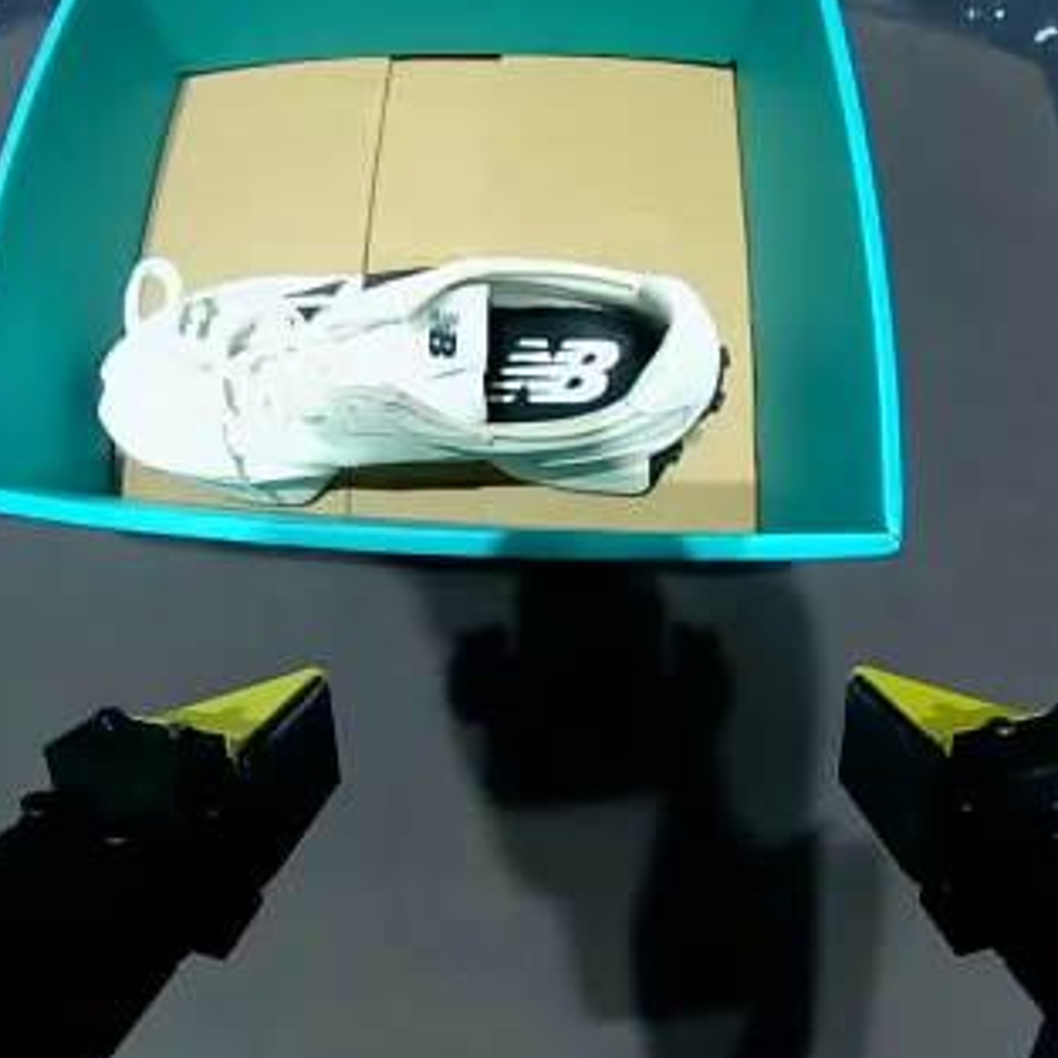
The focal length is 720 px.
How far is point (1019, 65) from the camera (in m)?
0.448
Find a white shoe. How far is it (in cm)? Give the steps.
Position in the image: (403, 373)
Opposite edges: (411, 272), (413, 465)
Size in pixels = sqrt((413 - 411)^2 + (465 - 272)^2) = 193 px
Actual size: about 7.4 cm
Depth = focal length * actual size / size in pixels = 720 * 7.4 / 193 = 27.6 cm
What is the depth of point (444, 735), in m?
0.338
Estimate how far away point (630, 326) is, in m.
0.316
